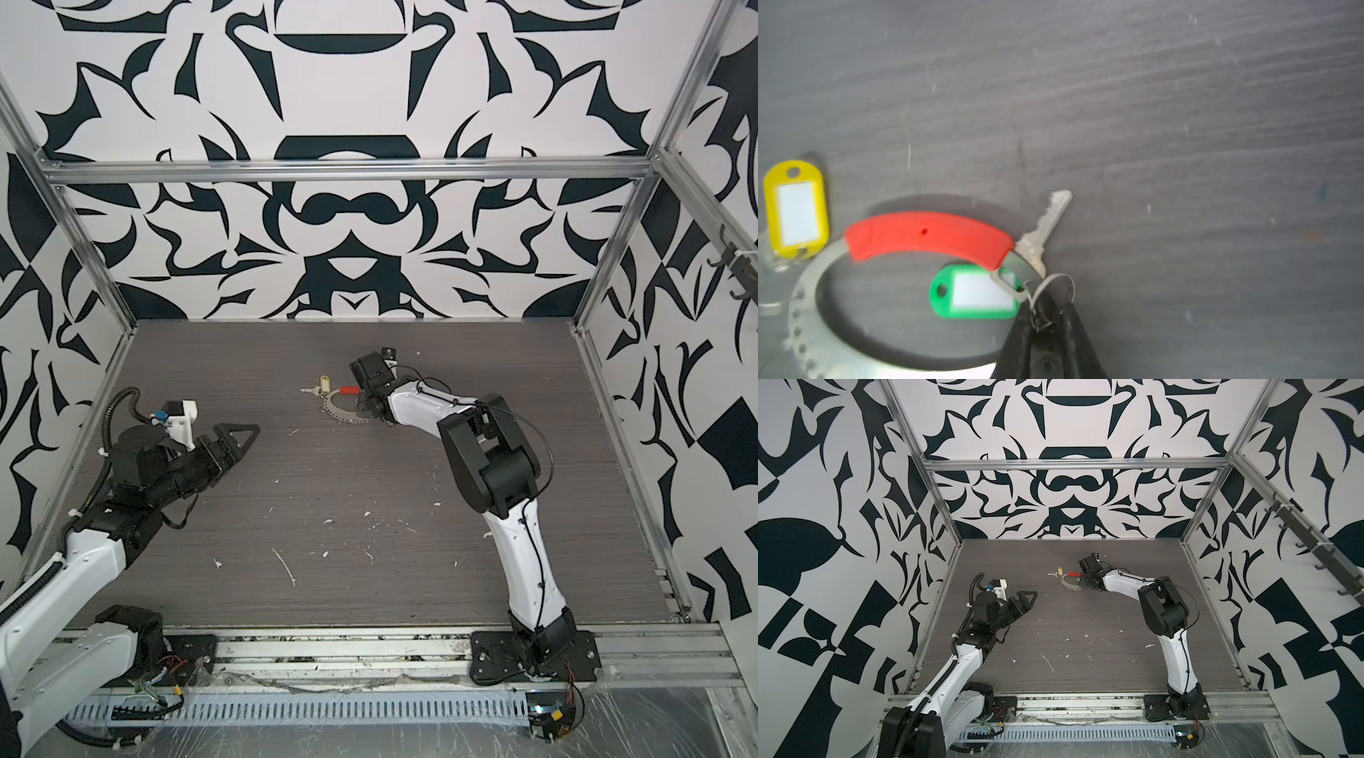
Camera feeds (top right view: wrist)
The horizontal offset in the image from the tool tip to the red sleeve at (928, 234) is 5.4 cm to the left.
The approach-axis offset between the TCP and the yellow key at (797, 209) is 3.6 cm.
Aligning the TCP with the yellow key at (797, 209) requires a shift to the left.
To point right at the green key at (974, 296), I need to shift 3.3 cm to the left and 0.2 cm up.
